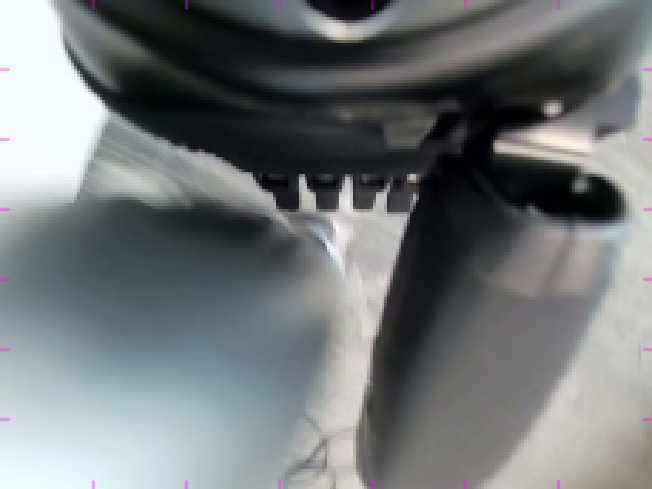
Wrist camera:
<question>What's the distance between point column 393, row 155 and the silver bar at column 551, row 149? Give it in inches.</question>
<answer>Estimated: 1 inch.</answer>
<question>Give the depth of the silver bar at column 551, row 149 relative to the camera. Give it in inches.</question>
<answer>I'd say 2 inches.</answer>
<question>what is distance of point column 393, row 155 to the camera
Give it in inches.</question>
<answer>Looks like 2 inches.</answer>
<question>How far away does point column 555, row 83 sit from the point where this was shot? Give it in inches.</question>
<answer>It's about 2 inches away.</answer>
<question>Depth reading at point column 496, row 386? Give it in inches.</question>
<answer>The depth is 2 inches.</answer>
